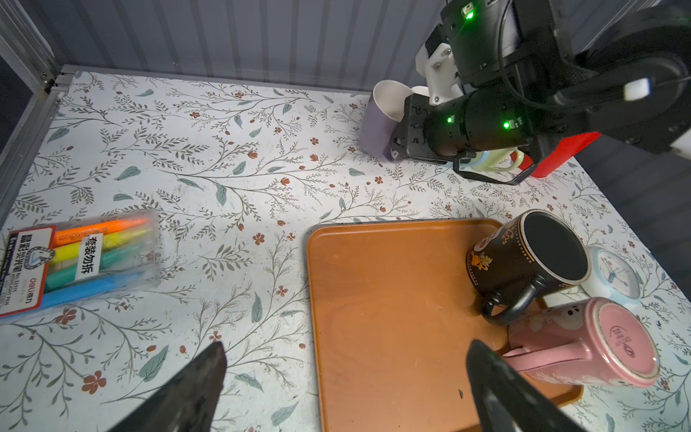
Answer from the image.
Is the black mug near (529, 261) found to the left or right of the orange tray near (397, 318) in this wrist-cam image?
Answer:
Right
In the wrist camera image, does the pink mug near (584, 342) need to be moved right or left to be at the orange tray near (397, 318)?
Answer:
Left
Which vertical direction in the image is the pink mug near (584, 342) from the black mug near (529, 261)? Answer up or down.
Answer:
Down
